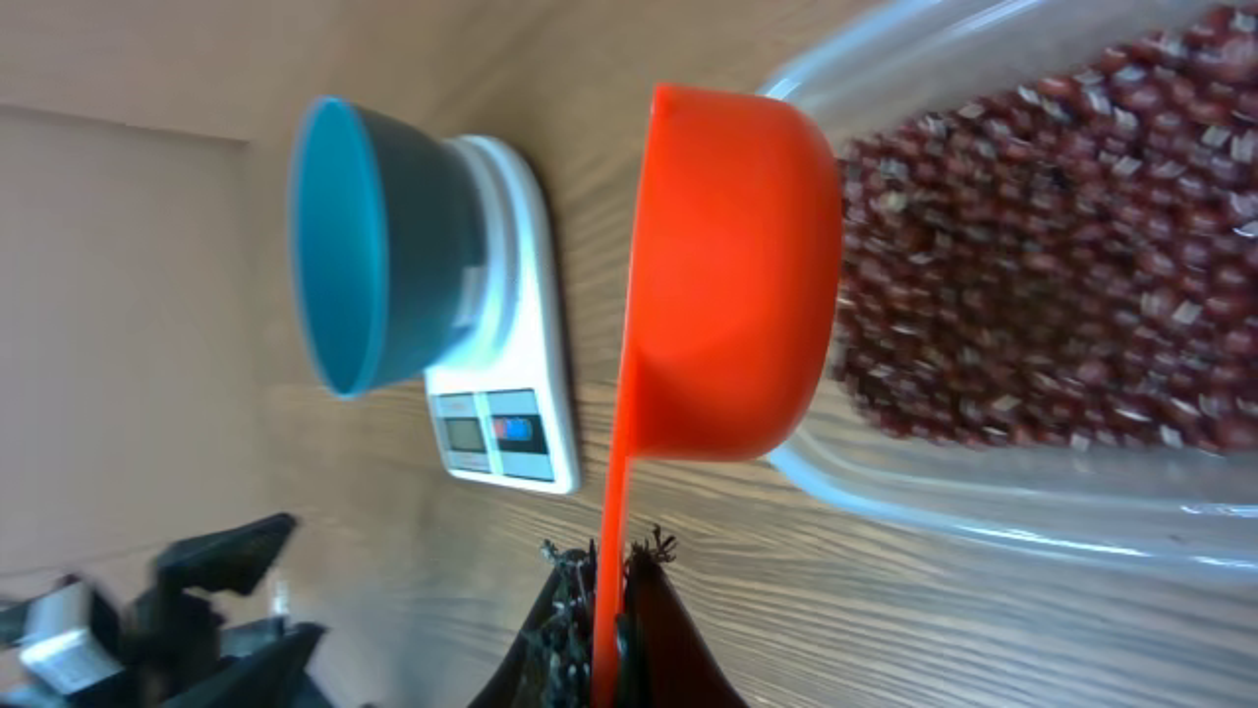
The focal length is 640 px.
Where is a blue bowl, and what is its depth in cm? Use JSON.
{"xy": [382, 199], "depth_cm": 29.4}
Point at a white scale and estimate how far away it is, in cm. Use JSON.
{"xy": [496, 382], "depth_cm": 38.8}
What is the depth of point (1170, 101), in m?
0.136
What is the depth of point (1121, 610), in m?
0.175
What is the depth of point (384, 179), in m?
0.298
